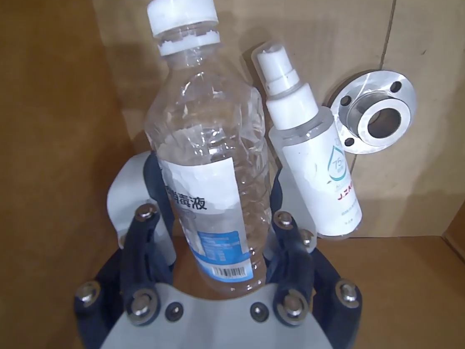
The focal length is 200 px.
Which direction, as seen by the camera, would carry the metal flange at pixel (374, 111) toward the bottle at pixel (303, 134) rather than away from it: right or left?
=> left
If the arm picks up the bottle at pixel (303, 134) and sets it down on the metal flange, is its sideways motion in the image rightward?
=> yes
